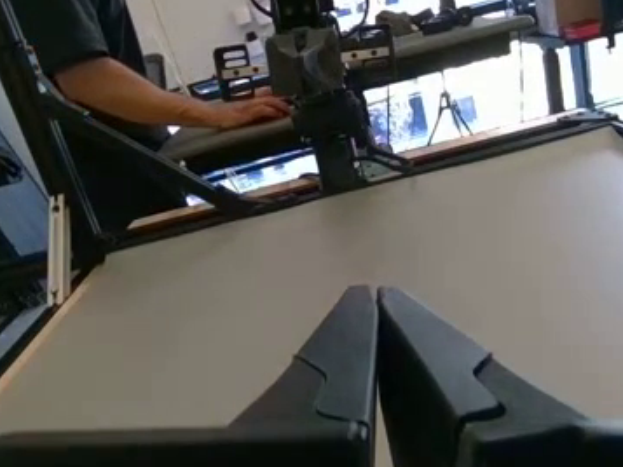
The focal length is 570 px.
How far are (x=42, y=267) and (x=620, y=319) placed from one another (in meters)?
0.729

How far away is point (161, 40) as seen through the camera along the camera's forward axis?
332.1 centimetres

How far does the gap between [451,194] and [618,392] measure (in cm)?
38.9

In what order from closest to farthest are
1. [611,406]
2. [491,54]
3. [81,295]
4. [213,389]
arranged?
1. [611,406]
2. [213,389]
3. [81,295]
4. [491,54]

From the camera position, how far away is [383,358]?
0.285 feet

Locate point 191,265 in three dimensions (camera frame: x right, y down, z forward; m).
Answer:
(-0.145, 0.038, 0.695)

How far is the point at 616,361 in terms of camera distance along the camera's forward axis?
1.140 feet

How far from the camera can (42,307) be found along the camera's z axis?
0.699 m

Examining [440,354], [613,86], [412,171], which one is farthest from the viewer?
[613,86]

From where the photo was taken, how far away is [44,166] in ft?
2.473

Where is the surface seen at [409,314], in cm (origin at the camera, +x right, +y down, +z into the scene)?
(1.6, 1.3, 9.0)

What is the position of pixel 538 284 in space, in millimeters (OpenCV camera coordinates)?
(183, 41, 452)

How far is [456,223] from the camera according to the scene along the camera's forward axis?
0.601 meters

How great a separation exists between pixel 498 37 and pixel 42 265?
0.898m

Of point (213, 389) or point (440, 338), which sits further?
point (213, 389)

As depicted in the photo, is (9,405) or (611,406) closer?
(611,406)

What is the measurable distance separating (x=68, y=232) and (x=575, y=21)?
218.5 centimetres

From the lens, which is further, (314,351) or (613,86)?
(613,86)

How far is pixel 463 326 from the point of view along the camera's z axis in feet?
1.397

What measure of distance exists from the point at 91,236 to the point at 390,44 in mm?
660

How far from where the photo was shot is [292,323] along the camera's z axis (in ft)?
1.642

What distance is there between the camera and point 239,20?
330.2 centimetres

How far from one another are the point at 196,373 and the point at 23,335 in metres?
0.285
